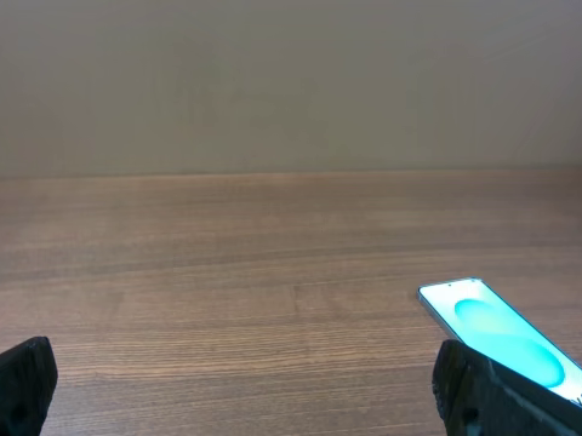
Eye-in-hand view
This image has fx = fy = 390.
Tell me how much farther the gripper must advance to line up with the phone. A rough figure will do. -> 0.20 metres
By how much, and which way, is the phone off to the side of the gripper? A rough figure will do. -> right 0.19 metres
